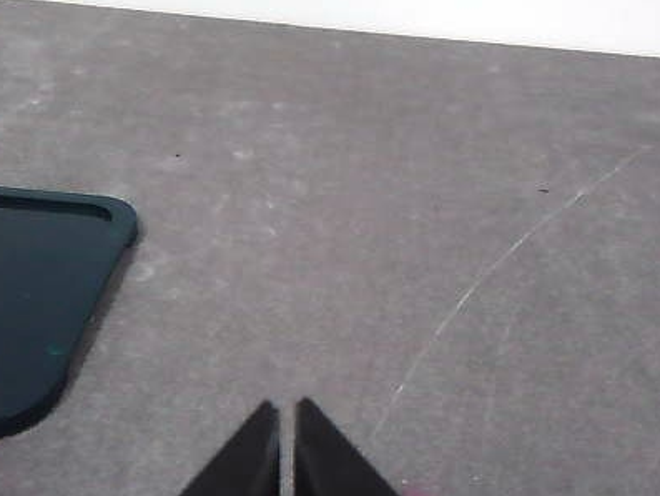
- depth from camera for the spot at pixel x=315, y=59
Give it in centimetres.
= 62.3
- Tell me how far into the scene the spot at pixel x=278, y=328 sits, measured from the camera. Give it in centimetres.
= 32.7
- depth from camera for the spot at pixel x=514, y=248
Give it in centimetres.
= 40.4
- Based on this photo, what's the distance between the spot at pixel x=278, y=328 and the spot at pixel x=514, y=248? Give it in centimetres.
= 14.6
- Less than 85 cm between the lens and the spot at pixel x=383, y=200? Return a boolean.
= True
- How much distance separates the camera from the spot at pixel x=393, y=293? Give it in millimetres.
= 359
